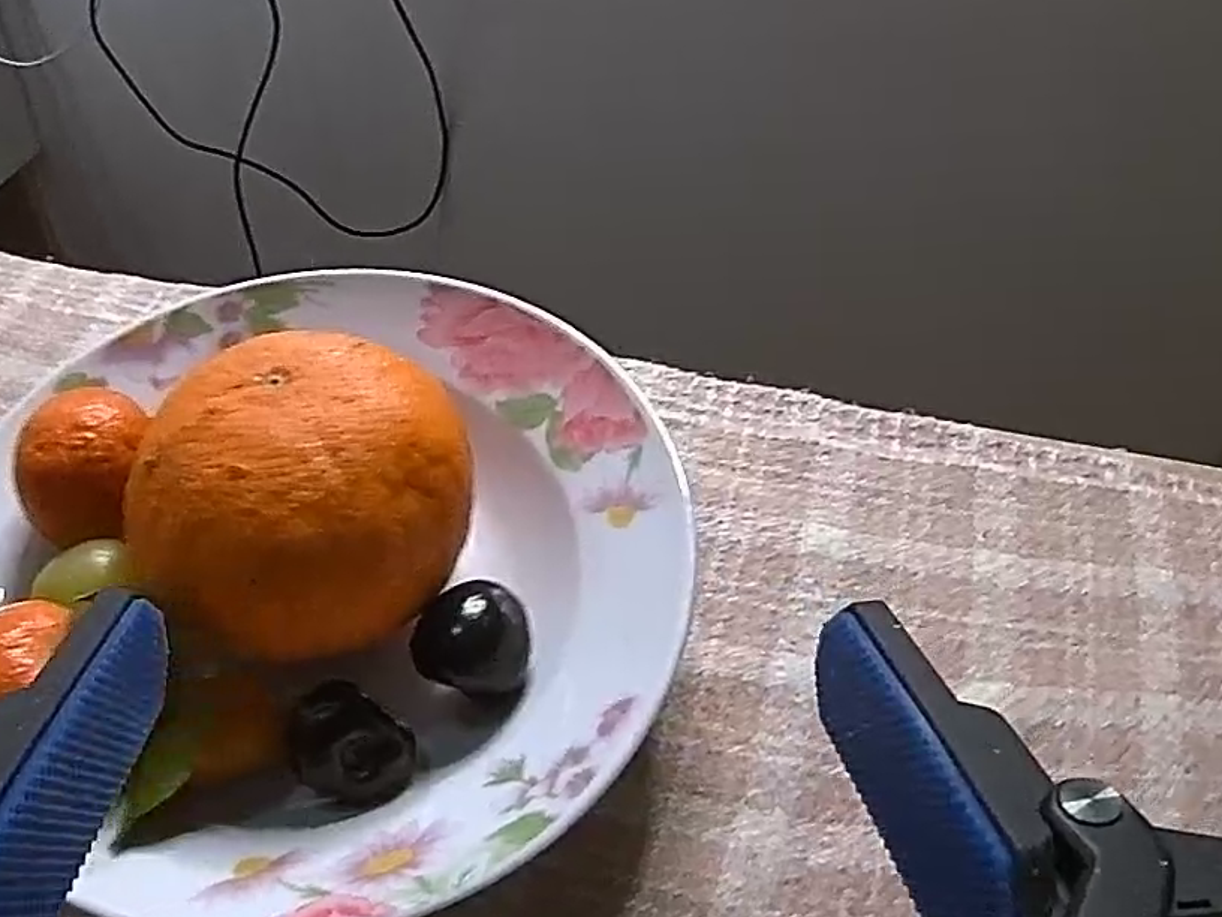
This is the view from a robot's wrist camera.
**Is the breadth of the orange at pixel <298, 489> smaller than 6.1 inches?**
yep

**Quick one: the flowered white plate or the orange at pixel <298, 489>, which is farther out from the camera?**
flowered white plate

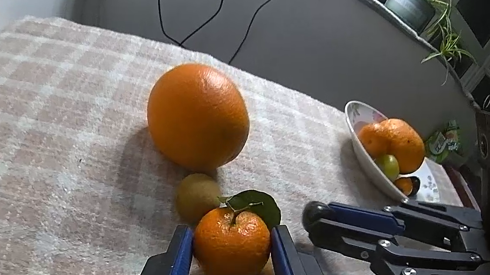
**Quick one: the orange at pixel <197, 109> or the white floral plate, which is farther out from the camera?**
white floral plate

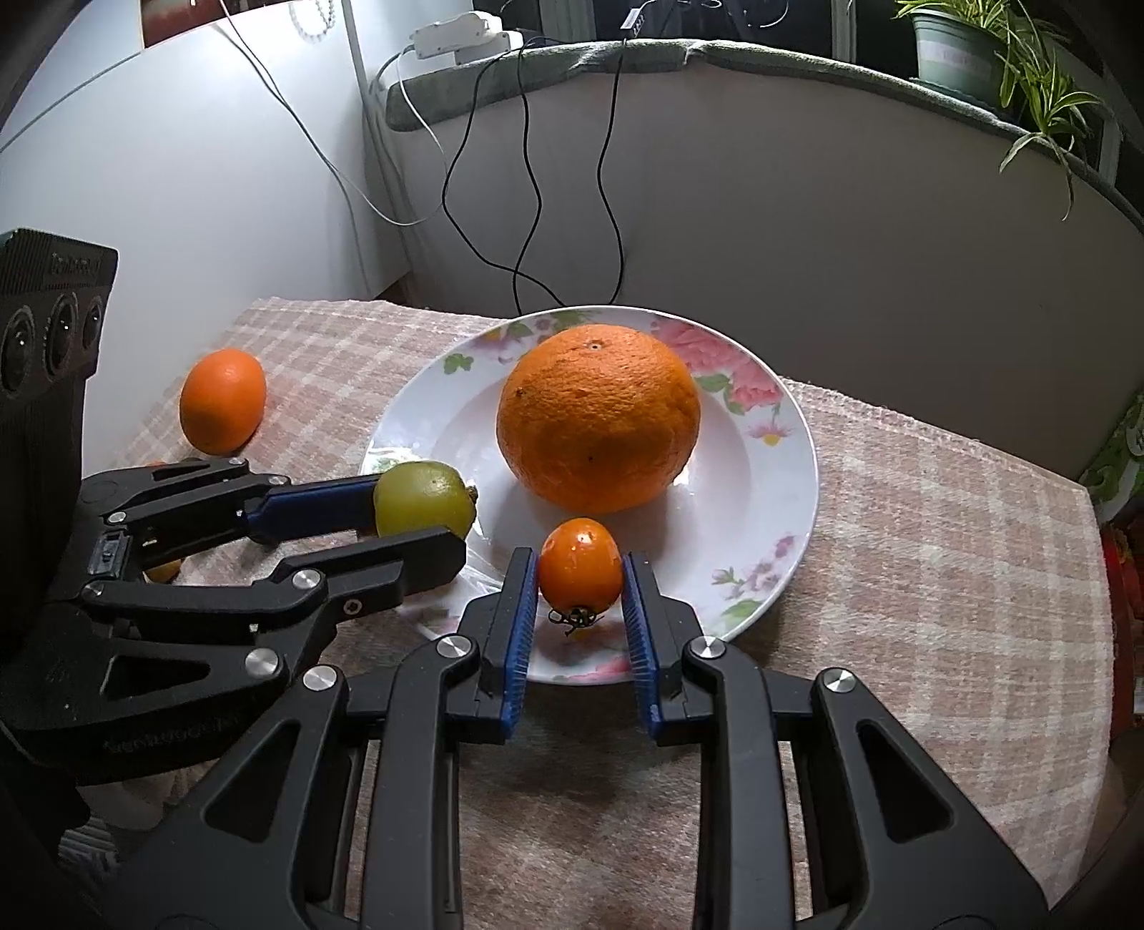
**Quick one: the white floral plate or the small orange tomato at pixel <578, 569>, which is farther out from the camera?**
white floral plate

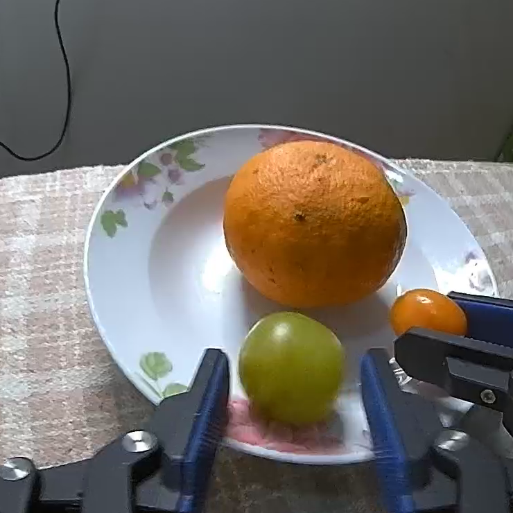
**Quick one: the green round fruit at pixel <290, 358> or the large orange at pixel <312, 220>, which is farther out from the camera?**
large orange

